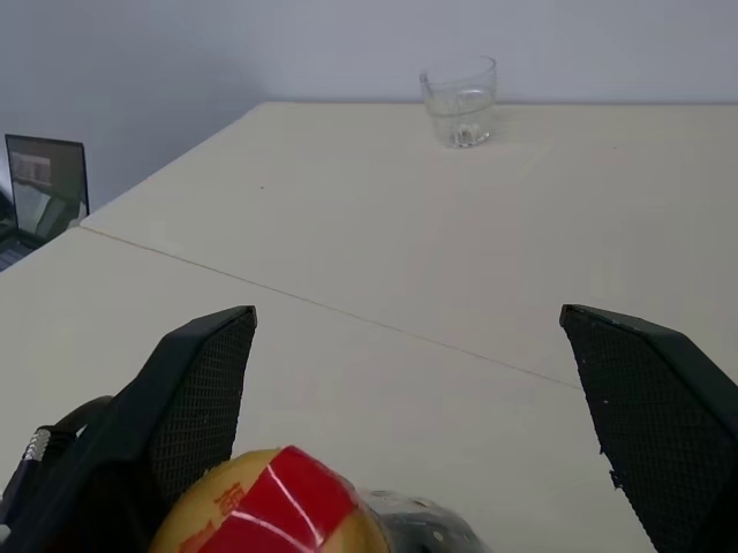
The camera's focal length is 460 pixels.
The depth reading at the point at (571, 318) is 4.0 inches.
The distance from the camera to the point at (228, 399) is 3.3 inches.
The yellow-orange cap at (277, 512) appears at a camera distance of 2.3 inches.
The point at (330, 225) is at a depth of 18.2 inches.
